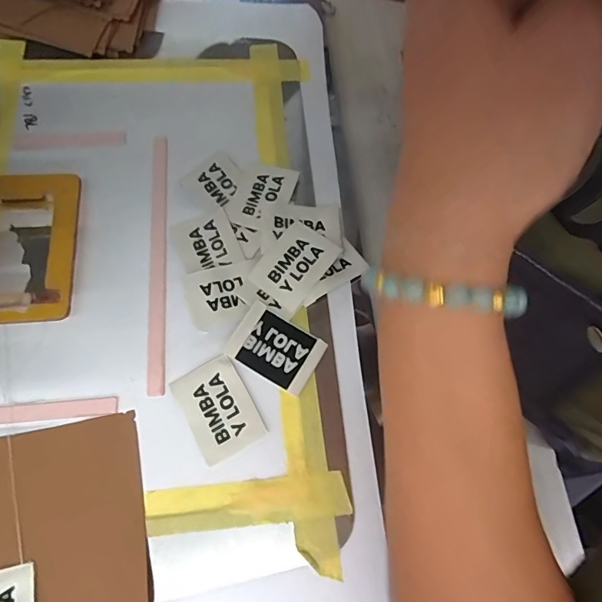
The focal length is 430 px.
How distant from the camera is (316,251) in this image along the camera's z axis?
0.979ft

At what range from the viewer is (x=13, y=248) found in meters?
0.295

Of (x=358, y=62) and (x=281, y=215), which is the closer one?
(x=281, y=215)

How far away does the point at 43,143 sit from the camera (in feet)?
1.077

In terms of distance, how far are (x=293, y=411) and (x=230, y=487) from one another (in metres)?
0.058

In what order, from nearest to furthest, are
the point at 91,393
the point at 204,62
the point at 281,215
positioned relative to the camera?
the point at 91,393 < the point at 281,215 < the point at 204,62

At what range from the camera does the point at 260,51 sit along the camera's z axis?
0.372 metres

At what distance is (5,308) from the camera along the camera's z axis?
10.28 inches

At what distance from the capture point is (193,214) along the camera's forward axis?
1.027 feet

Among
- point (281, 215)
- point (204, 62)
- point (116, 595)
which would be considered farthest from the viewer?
point (204, 62)

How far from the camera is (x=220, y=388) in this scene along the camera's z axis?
0.891 feet

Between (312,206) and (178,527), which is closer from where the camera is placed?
(178,527)

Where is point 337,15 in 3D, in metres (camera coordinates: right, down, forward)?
(0.036, -0.282, 0.424)

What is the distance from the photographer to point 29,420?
26.0cm

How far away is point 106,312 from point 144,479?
0.110m

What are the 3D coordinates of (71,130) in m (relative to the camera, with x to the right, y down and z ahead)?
(-0.179, -0.133, 0.333)

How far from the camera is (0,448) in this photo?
252 mm

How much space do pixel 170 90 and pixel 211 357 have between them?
0.230m

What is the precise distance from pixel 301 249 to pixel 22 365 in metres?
0.193

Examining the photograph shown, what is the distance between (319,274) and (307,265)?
1.0 cm

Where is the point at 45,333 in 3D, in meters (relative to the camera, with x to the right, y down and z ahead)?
(-0.163, 0.021, 0.273)

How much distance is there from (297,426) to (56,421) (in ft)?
0.482
